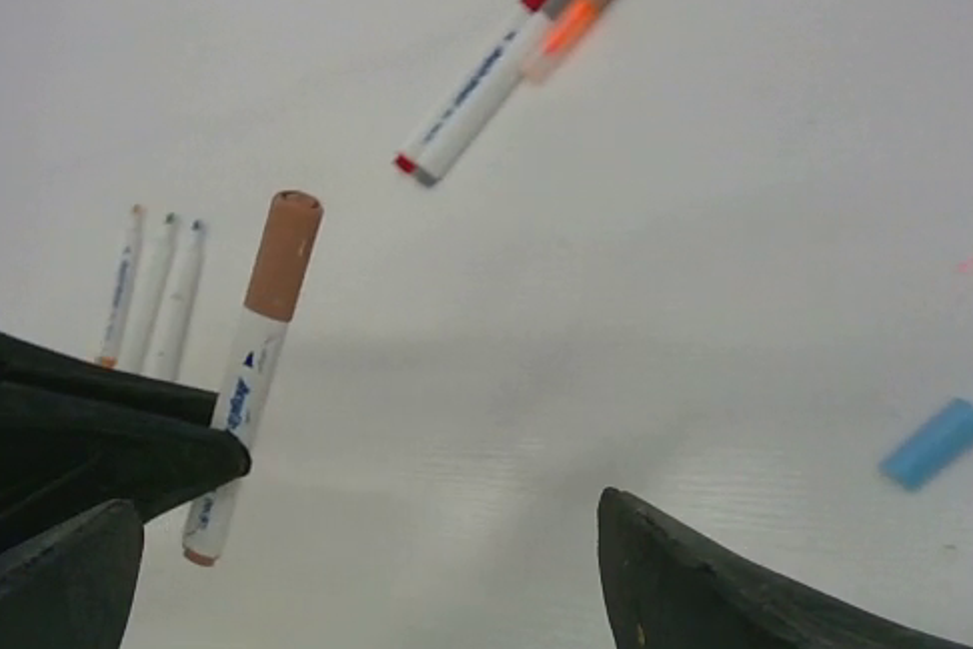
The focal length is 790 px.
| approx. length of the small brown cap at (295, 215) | 3.1 centimetres |
